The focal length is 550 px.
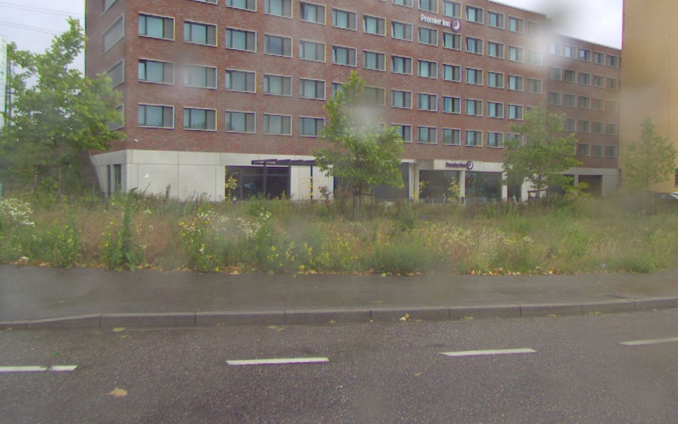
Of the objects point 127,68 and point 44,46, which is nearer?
point 44,46

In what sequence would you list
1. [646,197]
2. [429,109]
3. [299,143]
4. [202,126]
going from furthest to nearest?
[429,109], [299,143], [202,126], [646,197]

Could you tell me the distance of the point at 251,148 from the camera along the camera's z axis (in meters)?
42.3

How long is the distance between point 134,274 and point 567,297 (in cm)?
625

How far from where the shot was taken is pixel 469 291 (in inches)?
389

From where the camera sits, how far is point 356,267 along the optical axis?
8955 millimetres

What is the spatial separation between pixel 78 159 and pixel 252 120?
50.1 ft

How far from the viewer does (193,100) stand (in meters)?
39.3

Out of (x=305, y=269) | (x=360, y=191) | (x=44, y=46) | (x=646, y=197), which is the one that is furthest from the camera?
(x=646, y=197)

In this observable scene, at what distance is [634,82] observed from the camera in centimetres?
6309

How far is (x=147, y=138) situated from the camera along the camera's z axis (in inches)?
1476

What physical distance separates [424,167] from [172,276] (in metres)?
46.2

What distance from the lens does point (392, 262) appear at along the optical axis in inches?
355

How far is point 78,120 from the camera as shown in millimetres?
15929

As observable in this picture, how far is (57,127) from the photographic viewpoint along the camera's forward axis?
16.2 metres

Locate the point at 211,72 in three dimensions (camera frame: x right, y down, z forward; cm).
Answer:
(-943, -988, 4006)

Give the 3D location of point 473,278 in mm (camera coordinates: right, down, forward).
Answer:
(2293, 1097, 9775)

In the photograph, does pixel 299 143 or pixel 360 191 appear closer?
pixel 360 191

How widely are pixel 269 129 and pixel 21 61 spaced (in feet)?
89.7

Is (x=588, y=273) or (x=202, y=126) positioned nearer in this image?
(x=588, y=273)

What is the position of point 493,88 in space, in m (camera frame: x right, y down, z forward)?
(16.10, -12.53, 58.51)

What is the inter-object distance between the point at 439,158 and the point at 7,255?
44.9 meters

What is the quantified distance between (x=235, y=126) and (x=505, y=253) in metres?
33.6
